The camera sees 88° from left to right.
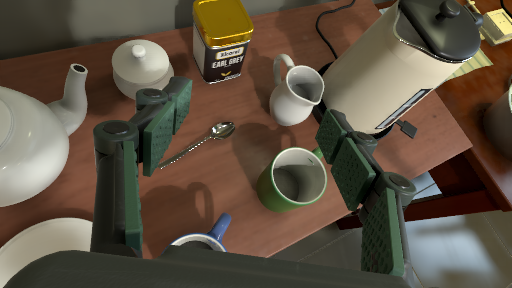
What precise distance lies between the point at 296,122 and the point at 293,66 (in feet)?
0.30

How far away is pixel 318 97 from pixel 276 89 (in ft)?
0.24

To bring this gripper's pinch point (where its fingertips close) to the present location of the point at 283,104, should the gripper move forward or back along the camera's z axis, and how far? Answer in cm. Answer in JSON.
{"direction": "forward", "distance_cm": 25.4}

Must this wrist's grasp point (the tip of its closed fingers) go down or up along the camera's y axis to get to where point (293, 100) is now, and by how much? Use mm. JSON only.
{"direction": "up", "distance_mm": 51}

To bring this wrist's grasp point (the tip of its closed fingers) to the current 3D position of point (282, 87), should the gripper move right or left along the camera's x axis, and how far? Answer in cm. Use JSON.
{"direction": "right", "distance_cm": 4.0}

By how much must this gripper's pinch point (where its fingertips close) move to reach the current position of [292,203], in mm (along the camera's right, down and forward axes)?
(45, 90, 167)

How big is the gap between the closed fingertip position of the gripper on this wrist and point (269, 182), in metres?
0.19

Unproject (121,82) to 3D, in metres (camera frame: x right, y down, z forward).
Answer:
(-0.196, -0.090, 0.388)

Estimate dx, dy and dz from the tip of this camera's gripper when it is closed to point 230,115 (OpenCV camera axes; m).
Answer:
(-0.046, -0.035, 0.298)

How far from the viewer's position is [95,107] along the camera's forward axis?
0.42 m

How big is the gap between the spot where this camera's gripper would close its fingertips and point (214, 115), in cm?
30.2

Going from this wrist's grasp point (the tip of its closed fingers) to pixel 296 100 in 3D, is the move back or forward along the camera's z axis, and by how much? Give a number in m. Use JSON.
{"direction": "forward", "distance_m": 0.231}

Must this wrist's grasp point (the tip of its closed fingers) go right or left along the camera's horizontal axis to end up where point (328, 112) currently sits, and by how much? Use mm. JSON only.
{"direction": "right", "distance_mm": 48}

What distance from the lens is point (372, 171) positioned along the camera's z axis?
122mm

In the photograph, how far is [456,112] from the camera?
65.7cm

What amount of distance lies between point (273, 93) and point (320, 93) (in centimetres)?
8.0

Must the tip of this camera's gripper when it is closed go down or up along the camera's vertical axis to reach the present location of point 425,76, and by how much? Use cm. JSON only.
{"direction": "up", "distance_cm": 7.3}

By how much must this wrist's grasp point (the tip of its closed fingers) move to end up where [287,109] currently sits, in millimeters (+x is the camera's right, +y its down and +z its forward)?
(49, -40, 255)

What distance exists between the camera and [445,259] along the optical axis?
53.13 inches

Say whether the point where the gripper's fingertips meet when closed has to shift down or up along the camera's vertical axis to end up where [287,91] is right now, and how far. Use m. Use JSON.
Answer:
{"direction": "up", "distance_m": 0.064}
